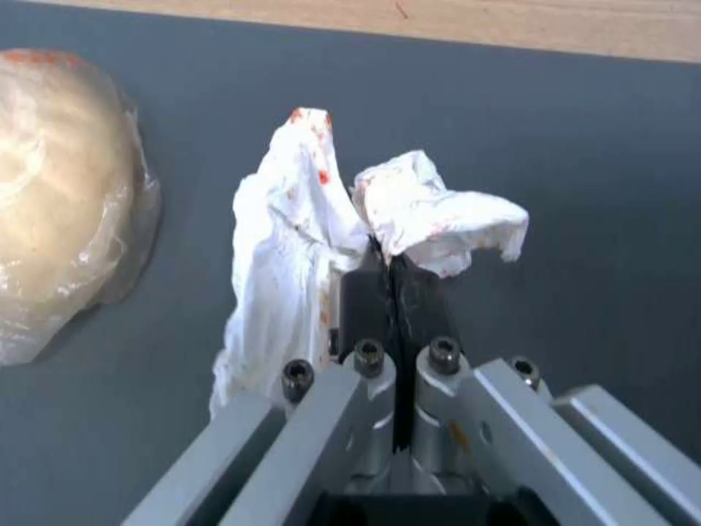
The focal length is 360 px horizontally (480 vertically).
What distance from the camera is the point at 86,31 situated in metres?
0.208

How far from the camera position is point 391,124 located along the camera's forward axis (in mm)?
179

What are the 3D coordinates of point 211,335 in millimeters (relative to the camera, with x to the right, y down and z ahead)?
(-55, 22, 139)

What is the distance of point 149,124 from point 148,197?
52 millimetres

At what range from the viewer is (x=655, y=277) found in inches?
5.88

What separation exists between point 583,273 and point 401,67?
0.119 metres

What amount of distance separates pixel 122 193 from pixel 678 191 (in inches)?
9.59

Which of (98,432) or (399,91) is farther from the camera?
(399,91)

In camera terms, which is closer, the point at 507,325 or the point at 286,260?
the point at 286,260

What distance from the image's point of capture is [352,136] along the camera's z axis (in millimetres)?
176

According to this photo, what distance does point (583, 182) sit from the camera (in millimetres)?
168

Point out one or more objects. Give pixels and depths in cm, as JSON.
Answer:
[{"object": "crumpled white tissue", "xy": [292, 220], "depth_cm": 12.2}]

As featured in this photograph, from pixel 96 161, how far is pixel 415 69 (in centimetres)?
15.3

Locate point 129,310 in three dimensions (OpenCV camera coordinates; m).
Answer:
(-0.089, 0.015, 0.142)

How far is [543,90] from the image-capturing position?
190mm

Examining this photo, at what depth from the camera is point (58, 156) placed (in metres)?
0.114

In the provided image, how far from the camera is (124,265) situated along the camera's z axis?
13.8 centimetres

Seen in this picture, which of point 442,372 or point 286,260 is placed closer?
point 442,372
